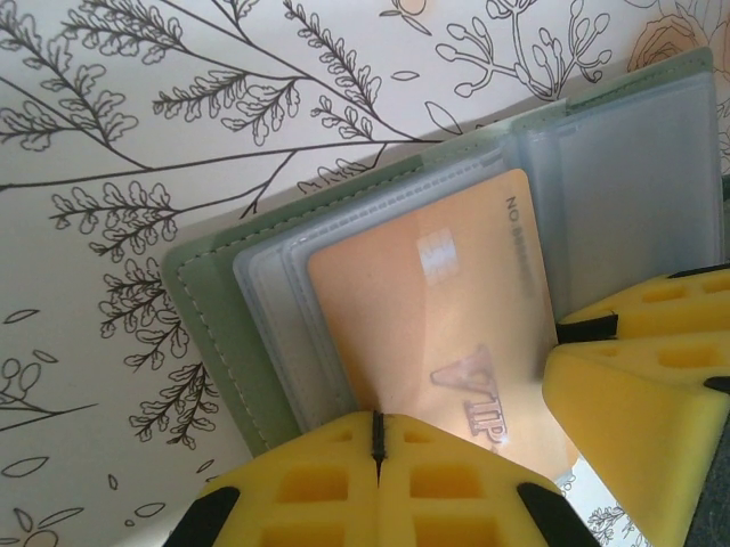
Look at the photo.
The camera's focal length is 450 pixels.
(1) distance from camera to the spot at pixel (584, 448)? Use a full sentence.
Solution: Looking through the camera, the spot at pixel (584, 448) is about 9.5 cm away.
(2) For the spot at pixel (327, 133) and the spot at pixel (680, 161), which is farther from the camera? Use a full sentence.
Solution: Between the spot at pixel (327, 133) and the spot at pixel (680, 161), the object deeper in the scene is the spot at pixel (680, 161).
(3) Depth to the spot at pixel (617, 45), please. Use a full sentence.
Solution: From the lens, the spot at pixel (617, 45) is about 12.0 cm away.
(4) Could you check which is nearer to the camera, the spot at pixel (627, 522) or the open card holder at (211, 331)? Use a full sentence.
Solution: The spot at pixel (627, 522) and the open card holder at (211, 331) differ in depth, and the closer of them is the open card holder at (211, 331).
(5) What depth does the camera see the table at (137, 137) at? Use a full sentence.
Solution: Measured from the camera, the table at (137, 137) is 7.7 cm away.
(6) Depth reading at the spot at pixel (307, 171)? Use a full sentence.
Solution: Measured from the camera, the spot at pixel (307, 171) is 9.0 cm away.
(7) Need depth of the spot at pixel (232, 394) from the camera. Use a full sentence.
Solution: The spot at pixel (232, 394) sits 9.1 cm from the camera.
